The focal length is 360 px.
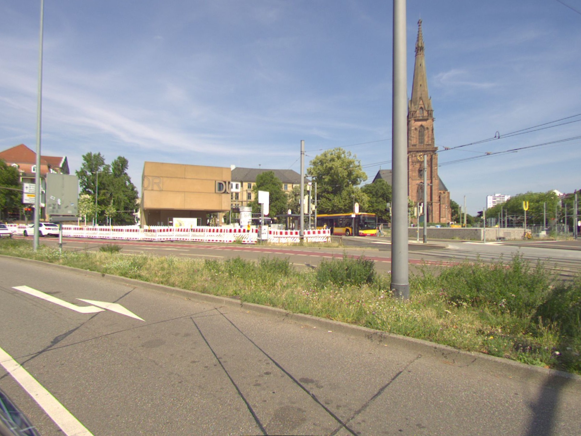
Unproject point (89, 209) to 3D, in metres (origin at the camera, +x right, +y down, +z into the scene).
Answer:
(-26.83, -1.11, 47.84)

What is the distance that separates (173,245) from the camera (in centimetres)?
2512

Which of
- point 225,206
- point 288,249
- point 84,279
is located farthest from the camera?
point 225,206

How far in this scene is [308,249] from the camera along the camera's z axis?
69.1ft

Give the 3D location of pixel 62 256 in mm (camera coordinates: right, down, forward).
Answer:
(-8382, 1378, 13184)

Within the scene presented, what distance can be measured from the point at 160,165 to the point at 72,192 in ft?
77.1

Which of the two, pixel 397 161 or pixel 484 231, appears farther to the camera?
pixel 484 231

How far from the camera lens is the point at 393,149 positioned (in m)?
6.30

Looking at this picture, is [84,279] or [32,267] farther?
[32,267]

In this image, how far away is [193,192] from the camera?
128 feet

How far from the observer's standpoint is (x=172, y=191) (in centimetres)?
3801

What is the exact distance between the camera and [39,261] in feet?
40.3

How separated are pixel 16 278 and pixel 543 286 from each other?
11.5 metres

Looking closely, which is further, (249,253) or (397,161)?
(249,253)

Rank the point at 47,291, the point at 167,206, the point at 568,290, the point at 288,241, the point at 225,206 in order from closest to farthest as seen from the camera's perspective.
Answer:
the point at 568,290 < the point at 47,291 < the point at 288,241 < the point at 167,206 < the point at 225,206

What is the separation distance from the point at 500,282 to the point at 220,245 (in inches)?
775

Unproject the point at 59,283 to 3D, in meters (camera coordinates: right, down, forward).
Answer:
(-5.48, 1.51, 8.49)

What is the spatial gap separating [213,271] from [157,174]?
1206 inches

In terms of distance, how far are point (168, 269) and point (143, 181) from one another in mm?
29956

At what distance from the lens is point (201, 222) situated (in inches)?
1696

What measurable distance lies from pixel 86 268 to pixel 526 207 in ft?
152

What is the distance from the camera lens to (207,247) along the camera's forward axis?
77.0 feet

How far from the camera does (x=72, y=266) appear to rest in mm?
10572
